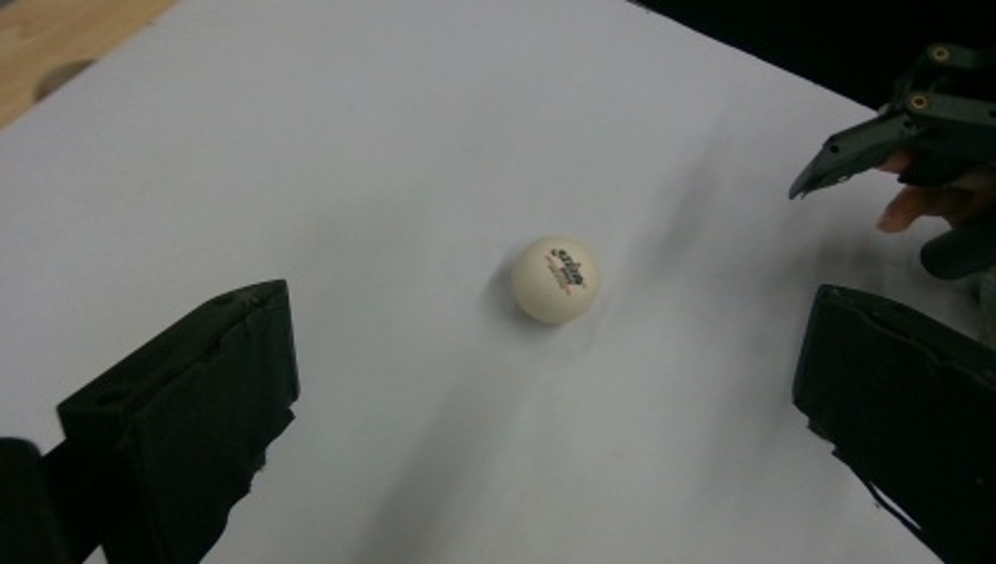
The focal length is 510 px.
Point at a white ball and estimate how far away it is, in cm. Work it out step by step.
Pixel: (555, 271)
Edge pixels: (555, 238), (555, 323)
Size in pixels = 323 − 238 = 85 px
Actual size ≈ 3.7 cm
Distance from the camera = focal length × actual size / size in pixels = 510 × 3.7 / 85 = 22.2 cm
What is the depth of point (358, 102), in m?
0.294
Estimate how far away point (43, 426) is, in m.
0.199
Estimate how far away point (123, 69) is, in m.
0.281
